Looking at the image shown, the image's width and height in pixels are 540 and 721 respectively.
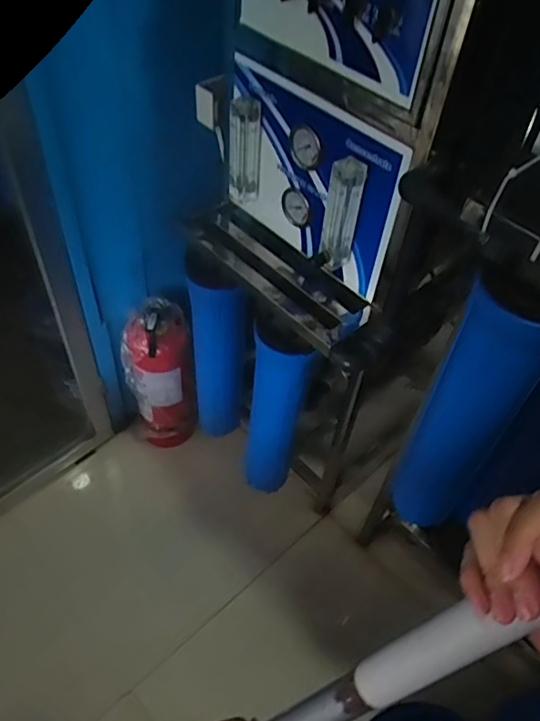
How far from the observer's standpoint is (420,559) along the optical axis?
53.35 inches

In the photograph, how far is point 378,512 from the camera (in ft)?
4.55

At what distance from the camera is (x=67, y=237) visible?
1.08m

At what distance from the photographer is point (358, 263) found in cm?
90.4

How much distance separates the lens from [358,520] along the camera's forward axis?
1.50 metres

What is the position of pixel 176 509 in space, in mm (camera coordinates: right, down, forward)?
(-233, 371, 1437)

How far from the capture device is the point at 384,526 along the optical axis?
1402mm

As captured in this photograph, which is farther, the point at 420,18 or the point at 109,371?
the point at 109,371

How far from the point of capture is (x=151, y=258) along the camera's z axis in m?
1.25

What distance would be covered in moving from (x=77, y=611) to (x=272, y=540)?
0.49 m

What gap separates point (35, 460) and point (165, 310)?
1.986 ft

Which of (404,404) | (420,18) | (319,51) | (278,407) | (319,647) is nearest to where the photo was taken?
(420,18)

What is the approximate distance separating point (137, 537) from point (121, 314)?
0.55 metres

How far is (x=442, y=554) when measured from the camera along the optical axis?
4.288ft

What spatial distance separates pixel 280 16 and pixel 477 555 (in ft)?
2.37

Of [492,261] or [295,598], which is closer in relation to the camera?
[492,261]

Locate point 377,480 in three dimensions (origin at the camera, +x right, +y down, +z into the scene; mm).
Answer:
(287, 322, 1549)

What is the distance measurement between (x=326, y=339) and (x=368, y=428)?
1.07 meters

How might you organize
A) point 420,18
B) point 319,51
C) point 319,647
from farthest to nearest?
point 319,647
point 319,51
point 420,18

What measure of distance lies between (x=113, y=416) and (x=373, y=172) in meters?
0.97

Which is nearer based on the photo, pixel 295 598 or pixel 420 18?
pixel 420 18

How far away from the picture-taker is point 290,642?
132.7cm

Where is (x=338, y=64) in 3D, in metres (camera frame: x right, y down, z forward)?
(0.088, -0.377, 0.736)
